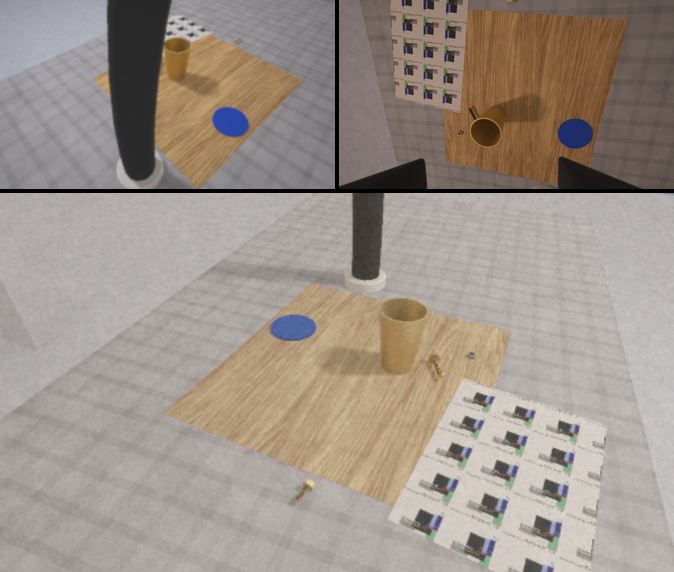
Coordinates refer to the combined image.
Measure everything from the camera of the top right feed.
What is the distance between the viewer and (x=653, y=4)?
370 millimetres

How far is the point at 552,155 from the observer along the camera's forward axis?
1.698ft

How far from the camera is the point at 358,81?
150.7 centimetres

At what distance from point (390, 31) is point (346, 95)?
151.8 centimetres

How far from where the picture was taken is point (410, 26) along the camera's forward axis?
48.3cm

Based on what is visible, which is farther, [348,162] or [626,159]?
[348,162]

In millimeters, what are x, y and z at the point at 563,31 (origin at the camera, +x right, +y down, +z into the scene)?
(128, -141, 416)

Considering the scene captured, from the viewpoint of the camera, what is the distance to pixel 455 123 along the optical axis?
1.801 ft

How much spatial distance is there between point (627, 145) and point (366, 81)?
1775mm

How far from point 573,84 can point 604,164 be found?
0.240 metres

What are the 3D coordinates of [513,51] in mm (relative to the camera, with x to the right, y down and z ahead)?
(17, -105, 451)

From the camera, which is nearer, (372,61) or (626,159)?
(626,159)

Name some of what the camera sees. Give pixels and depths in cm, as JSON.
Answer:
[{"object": "cup", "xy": [487, 128], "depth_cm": 48.3}, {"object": "bolt", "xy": [472, 113], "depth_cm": 51.3}, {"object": "coaster", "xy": [575, 133], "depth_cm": 48.1}, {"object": "nut", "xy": [459, 133], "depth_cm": 55.4}]

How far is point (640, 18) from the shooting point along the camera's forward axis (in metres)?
0.381

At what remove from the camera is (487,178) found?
58.9 cm

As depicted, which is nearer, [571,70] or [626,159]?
[571,70]

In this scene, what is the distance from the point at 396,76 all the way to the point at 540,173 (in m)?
0.506

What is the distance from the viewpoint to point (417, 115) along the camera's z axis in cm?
56.8
